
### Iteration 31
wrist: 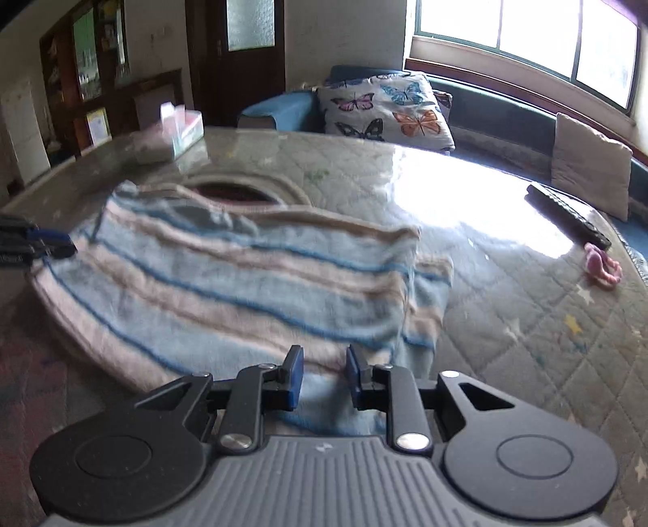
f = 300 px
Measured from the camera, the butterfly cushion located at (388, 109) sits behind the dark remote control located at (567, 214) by 36.6 inches.
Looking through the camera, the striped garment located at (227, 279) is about 9.0 inches away.

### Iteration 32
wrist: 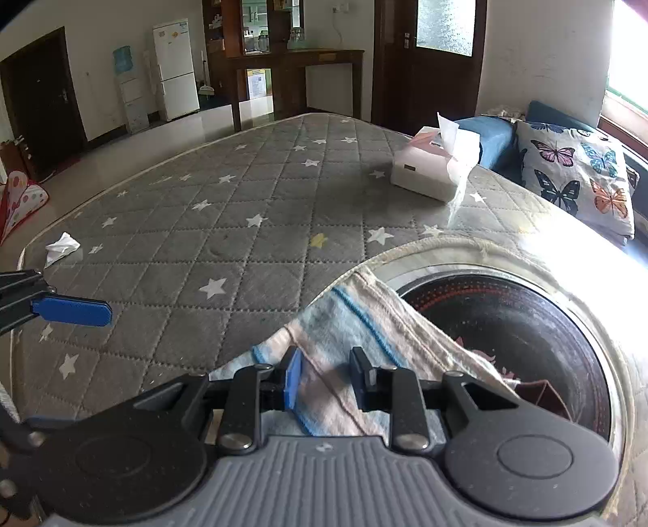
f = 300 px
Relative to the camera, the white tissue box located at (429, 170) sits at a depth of 12.7 inches.
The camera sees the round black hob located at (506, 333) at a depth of 8.4 inches.
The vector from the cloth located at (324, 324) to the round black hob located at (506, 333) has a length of 6.1 inches.
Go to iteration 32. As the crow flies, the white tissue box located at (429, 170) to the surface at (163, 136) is 144.4 inches.

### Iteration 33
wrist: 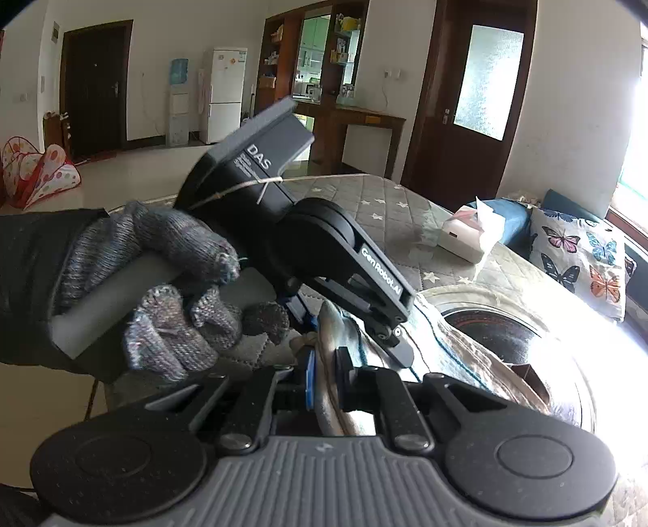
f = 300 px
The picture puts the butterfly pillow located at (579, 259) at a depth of 41.0 inches.
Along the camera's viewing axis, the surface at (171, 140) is 137.3 inches out.
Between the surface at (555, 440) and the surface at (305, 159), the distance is 146.5 inches.
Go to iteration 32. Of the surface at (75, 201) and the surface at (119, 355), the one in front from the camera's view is the surface at (119, 355).
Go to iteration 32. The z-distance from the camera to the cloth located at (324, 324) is 7.1 inches.
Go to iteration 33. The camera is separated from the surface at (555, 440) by 1.8 inches.
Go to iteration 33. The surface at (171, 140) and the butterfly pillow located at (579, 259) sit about 178.2 inches from each other.
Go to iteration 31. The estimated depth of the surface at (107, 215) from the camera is 11.2 inches.
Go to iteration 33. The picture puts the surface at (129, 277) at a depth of 4.4 inches.
